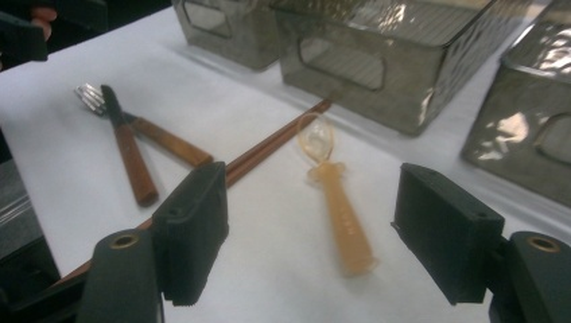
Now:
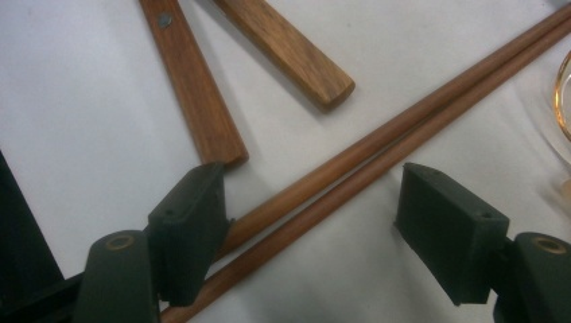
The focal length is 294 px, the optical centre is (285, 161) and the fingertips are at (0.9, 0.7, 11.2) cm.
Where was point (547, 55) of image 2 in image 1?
[303, 129]
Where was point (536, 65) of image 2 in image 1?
[299, 134]
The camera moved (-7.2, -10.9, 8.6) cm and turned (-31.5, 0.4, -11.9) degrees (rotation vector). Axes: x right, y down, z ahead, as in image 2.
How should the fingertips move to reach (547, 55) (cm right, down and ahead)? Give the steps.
Same point in image 1: (303, 129)
Lens distortion: small
Without the rotation = (303, 129) rotated by (31.5, -0.4, 11.9) degrees = (333, -59)
Disparity in x = 333 - 547 = -214 px
Pixels from centre = 333 - 285 = 48 px
Depth = (focal length * move right - pixels from centre * move ahead) / disparity = (294 * (-7.2) - 48 * 8.6) / (-214) = (-2116.8 - 412.8) / (-214) = -2529.6 / (-214) = 11.8 cm
Right of the camera = (x - centre x) * depth / focal length = (547 - 285) * 11.8 / 294 = 10.5 cm
Down from the camera = (y - centre y) * depth / focal length = (55 - 161) * 11.8 / 294 = -4.3 cm
From the fingertips = (right, down, depth) - fingertips = (10.5, -4.3, 11.8) - (0.9, 0.7, 11.2) = (9.6, -5.0, 0.6) cm
Would closing now pinch that exact spot? no
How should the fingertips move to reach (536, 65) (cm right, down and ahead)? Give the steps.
Same point in image 1: (299, 134)
Lens distortion: small
Without the rotation = (299, 134) rotated by (31.5, -0.4, 11.9) degrees = (326, -52)
Disparity in x = 326 - 536 = -210 px
Pixels from centre = 326 - 285 = 41 px
Depth = (focal length * move right - pixels from centre * move ahead) / disparity = (294 * (-7.2) - 41 * 8.6) / (-210) = (-2116.8 - 352.6) / (-210) = -2469.4 / (-210) = 11.8 cm
Right of the camera = (x - centre x) * depth / focal length = (536 - 285) * 11.8 / 294 = 10.1 cm
Down from the camera = (y - centre y) * depth / focal length = (65 - 161) * 11.8 / 294 = -3.9 cm
From the fingertips = (right, down, depth) - fingertips = (10.1, -3.9, 11.8) - (0.9, 0.7, 11.2) = (9.2, -4.6, 0.6) cm
Would closing now pinch that exact spot? no
